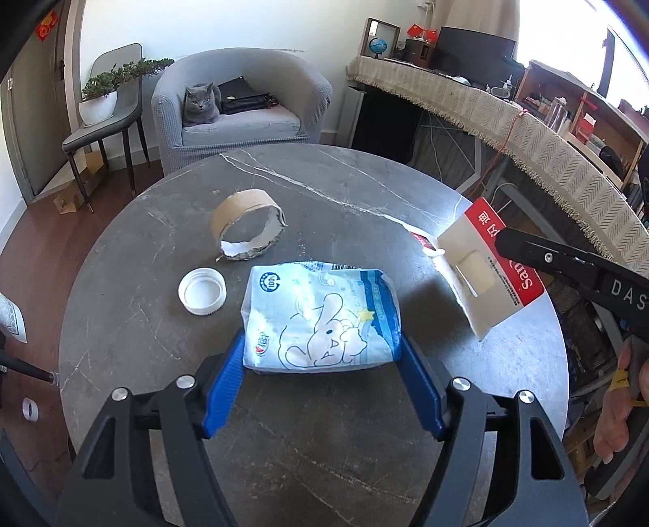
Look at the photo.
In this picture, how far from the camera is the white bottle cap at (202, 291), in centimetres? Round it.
approx. 15 centimeters
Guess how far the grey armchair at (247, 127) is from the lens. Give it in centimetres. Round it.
approx. 80 centimeters
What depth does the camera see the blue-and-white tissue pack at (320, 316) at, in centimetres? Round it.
approx. 11 centimeters
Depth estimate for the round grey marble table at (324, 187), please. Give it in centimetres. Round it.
approx. 26 centimeters
